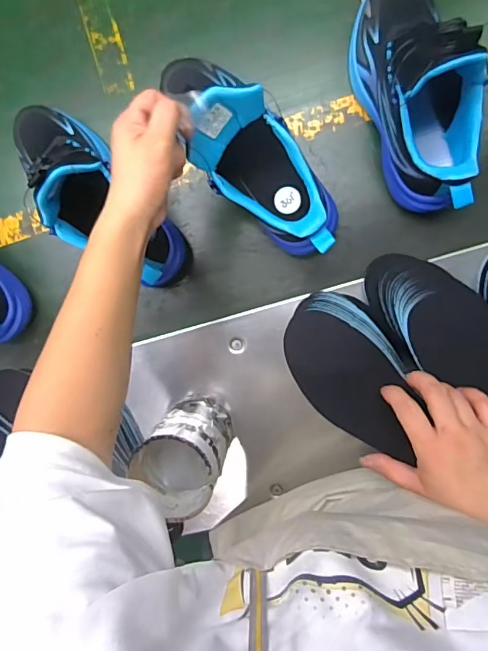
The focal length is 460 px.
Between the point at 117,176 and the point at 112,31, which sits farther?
the point at 112,31

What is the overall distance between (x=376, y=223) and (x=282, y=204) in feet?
0.35

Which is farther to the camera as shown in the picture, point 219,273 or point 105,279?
point 219,273

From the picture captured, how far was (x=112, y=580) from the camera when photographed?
0.776 ft

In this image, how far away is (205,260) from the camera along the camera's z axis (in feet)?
1.78

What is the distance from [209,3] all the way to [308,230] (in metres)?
0.30

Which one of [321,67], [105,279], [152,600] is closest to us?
[152,600]

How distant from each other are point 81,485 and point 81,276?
14.2cm

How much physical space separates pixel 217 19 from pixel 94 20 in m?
0.14

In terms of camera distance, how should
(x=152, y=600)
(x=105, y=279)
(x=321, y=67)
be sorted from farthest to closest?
(x=321, y=67) > (x=105, y=279) > (x=152, y=600)

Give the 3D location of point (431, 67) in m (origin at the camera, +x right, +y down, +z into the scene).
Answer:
(0.147, -0.203, 0.362)

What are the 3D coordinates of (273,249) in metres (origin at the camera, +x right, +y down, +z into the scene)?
(0.034, -0.087, 0.525)

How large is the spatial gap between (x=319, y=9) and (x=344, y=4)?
2.5 cm

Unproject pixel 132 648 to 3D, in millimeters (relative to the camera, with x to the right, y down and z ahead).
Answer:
(-49, 141, 203)

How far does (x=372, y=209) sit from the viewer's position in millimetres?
503

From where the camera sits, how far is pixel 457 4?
47.4cm

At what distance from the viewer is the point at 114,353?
13.07 inches

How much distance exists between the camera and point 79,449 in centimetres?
30.6

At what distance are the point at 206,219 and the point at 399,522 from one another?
375 mm

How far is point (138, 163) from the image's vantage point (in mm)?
335

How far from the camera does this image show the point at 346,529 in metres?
0.27

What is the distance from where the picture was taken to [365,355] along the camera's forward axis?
0.40m

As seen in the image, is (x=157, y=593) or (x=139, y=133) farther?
(x=139, y=133)
